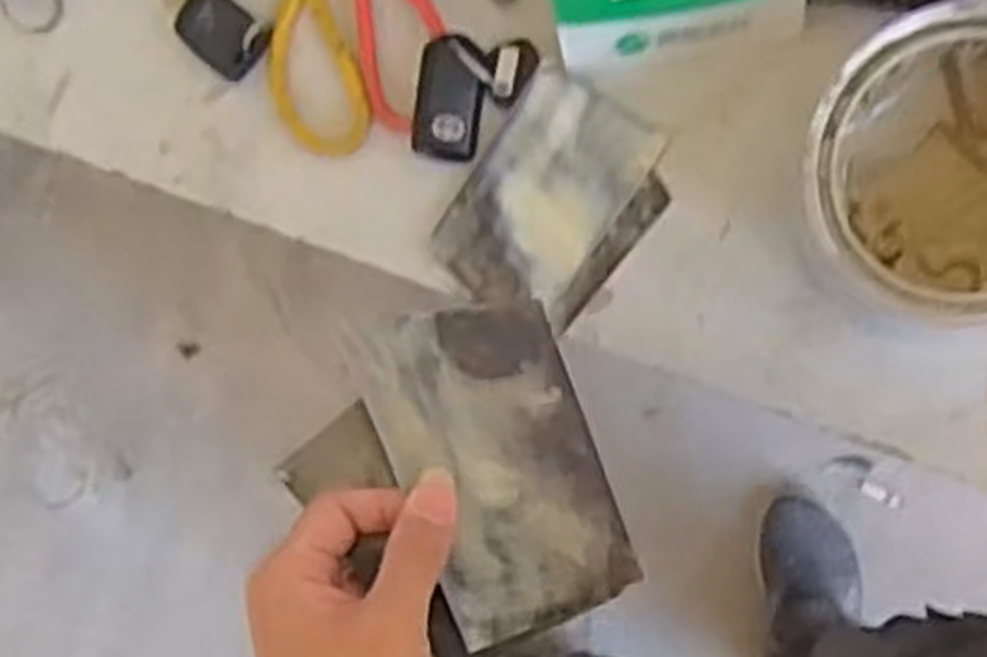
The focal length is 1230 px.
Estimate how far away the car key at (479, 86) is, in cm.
60.5
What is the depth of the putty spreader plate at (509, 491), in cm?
46.3
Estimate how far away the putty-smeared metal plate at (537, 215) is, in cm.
61.4
